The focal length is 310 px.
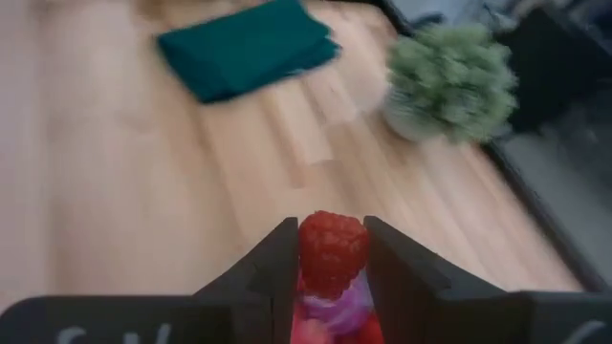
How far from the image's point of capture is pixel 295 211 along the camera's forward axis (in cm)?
30.9

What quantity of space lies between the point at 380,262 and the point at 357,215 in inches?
9.75

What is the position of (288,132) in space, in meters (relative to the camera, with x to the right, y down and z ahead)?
(-0.017, -0.048, 0.358)

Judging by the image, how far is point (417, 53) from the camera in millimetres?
338

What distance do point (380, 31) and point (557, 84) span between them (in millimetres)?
1866

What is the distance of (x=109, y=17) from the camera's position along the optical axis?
35.7cm

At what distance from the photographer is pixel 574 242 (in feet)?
1.323

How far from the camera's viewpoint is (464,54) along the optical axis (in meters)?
0.321

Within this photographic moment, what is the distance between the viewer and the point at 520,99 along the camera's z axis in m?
1.986

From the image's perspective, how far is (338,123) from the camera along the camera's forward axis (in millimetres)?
392

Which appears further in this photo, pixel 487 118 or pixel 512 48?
pixel 512 48

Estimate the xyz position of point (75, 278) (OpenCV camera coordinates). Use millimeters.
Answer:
(-166, 76, 223)

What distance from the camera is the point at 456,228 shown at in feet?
1.210

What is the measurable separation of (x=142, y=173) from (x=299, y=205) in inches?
5.87

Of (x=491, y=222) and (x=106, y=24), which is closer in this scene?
(x=106, y=24)

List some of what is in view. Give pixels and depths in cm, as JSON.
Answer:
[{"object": "raspberry", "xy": [333, 250], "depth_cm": 9.4}]

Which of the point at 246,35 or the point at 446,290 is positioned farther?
the point at 246,35

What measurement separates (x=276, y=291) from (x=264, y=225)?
0.228 m
